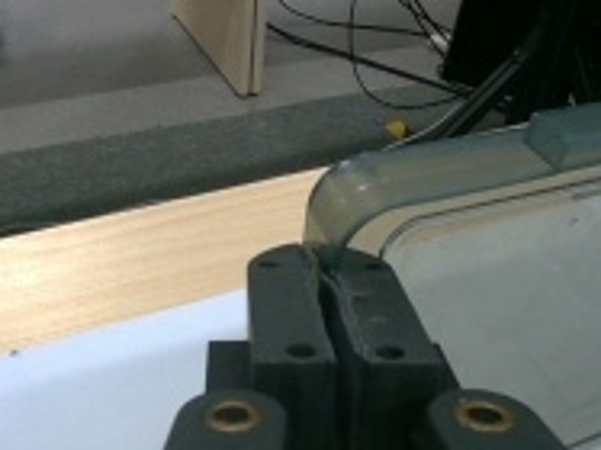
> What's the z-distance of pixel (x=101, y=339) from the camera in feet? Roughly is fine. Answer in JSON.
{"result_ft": 1}
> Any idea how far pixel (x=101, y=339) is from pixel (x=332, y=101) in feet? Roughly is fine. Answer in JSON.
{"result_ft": 5}
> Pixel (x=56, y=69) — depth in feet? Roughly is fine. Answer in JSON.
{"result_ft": 6}
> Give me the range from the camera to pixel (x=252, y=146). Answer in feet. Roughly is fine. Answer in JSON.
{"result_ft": 5}
